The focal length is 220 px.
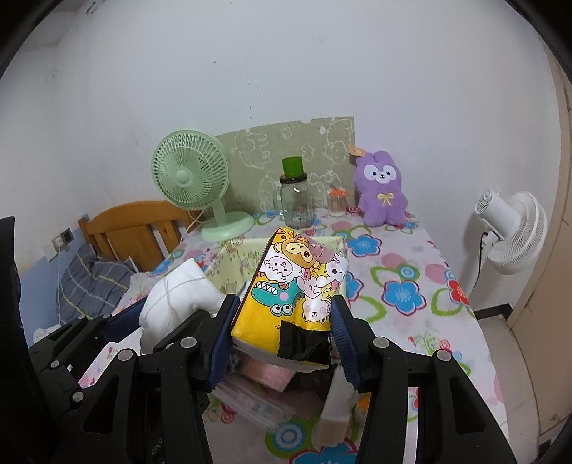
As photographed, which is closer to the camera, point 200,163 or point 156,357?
point 156,357

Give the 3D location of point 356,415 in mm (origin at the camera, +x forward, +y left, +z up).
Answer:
(169, -75, -179)

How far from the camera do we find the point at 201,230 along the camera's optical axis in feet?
2.299

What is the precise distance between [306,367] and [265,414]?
0.165m

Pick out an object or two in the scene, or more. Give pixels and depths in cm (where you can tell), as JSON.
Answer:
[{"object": "white fan", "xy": [511, 228]}, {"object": "flowered tablecloth", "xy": [404, 271], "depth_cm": 37.9}, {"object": "pink cloth", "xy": [265, 371], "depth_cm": 23.8}, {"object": "yellow tissue pack", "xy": [297, 289], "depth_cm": 11.1}, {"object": "fabric box", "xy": [229, 264], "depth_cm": 36.8}]

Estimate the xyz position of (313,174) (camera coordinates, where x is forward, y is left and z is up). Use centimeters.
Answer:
(65.5, -9.1, 21.8)

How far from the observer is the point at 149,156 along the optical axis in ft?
2.273

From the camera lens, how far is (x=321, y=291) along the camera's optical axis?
4.54 inches

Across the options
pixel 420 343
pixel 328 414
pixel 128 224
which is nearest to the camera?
pixel 328 414

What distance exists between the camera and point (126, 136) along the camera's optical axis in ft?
2.142

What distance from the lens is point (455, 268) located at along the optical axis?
719 mm

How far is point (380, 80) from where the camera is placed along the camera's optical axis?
0.457m

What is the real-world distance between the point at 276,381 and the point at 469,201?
0.830 m

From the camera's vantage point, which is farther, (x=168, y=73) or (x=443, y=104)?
(x=168, y=73)

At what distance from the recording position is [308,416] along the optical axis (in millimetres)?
197

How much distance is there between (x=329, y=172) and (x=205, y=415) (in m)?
0.666

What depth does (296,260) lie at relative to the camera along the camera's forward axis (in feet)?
0.397

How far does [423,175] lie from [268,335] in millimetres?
713
